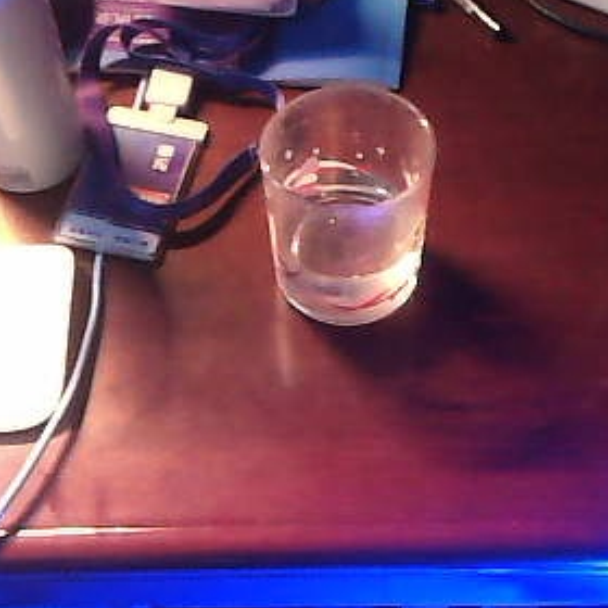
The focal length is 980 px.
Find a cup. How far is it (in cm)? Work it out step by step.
Pixel: (348, 157)
Endpoints: (347, 83), (347, 324)
Size in the image = 324 − 83 = 241 px
Real size ≈ 11.6 cm
Depth = focal length × real size / size in the image = 980 × 11.6 / 241 = 47.2 cm
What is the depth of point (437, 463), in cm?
44.9
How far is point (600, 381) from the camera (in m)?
0.467
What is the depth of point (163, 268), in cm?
52.6
